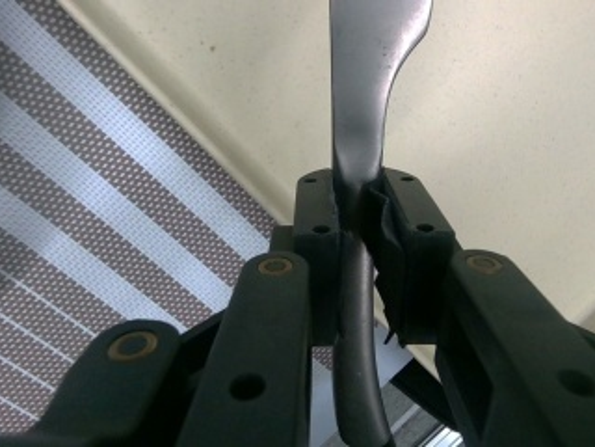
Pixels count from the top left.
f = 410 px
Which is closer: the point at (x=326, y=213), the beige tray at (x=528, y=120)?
the point at (x=326, y=213)
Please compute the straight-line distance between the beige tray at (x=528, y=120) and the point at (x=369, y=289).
10.4cm
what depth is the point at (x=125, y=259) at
14.5cm
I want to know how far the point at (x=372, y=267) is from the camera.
10.3cm
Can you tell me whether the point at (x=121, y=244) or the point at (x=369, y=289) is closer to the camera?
the point at (x=369, y=289)
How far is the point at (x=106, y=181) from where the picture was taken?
13.7cm
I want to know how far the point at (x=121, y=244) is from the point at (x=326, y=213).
8.8cm
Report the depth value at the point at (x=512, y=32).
14.2cm
